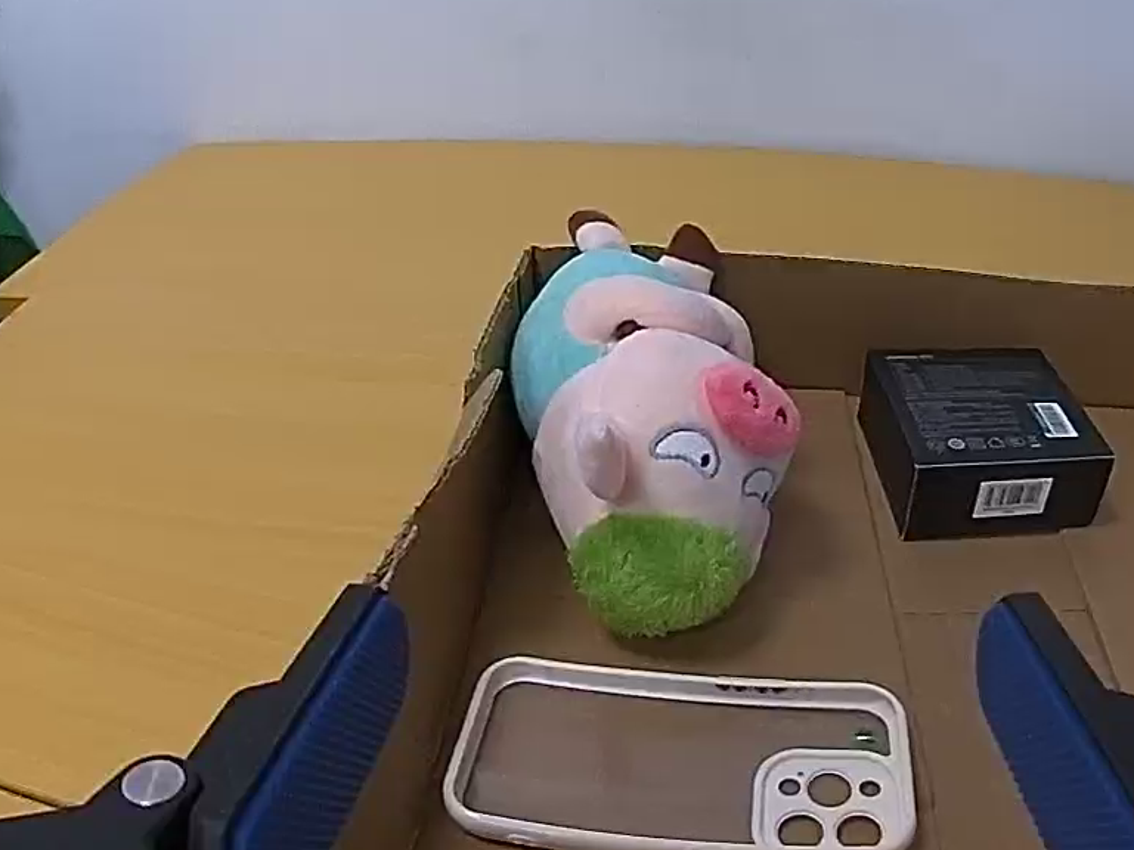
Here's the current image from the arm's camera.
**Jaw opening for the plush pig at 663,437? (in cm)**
9.4 centimeters

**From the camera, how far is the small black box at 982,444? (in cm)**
38.6 centimeters

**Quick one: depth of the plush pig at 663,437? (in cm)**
31.4 centimeters

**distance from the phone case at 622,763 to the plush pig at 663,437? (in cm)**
11.3 centimeters

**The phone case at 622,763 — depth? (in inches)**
11.1 inches

